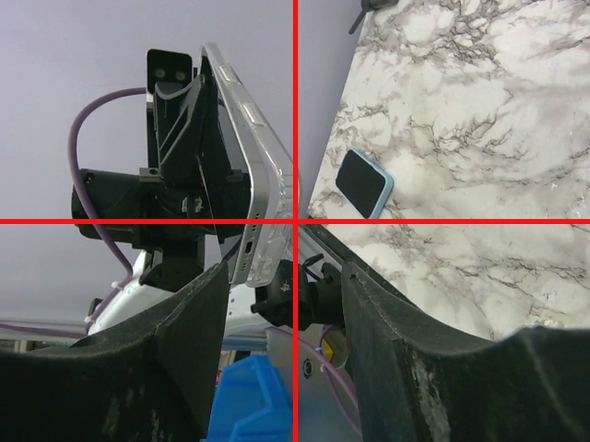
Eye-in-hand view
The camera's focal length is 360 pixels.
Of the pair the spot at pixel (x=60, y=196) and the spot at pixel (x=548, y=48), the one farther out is the spot at pixel (x=60, y=196).
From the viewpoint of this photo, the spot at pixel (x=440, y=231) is 0.419 m away.
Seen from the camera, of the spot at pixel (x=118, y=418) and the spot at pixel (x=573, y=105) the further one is the spot at pixel (x=573, y=105).
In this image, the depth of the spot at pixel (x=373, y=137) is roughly 0.585 m.
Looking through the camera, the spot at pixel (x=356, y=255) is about 0.573 m away.
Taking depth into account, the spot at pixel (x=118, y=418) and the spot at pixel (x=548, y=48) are 0.429 m apart.
